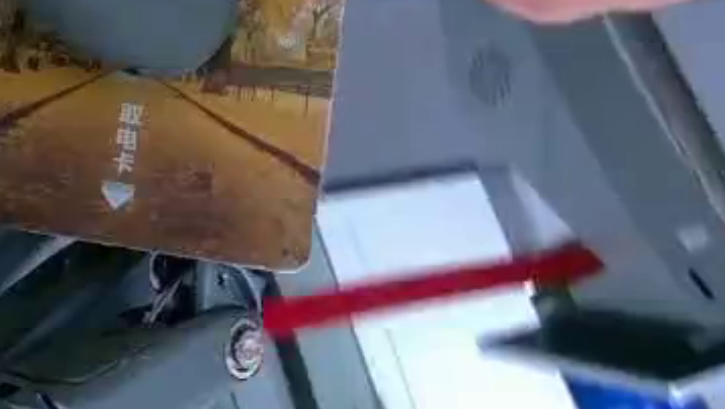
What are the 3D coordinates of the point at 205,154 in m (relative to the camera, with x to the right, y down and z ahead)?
(-0.021, -0.007, 0.117)

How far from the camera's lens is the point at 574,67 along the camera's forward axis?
1435 mm

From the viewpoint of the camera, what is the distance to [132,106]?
0.376ft

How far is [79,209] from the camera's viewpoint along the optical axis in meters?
0.113

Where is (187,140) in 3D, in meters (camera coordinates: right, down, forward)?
(-0.024, -0.009, 0.116)

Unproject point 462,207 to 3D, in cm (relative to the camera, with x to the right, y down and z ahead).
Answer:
(39.8, 0.6, 384.2)

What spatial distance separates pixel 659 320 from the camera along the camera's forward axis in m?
1.311

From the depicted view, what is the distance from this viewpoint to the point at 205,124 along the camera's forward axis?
11.7 cm

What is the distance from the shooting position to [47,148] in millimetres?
112

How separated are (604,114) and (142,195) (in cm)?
136.5

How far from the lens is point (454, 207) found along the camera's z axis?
12.531 ft

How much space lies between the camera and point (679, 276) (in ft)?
4.277

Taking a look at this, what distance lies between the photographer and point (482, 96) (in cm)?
150.7
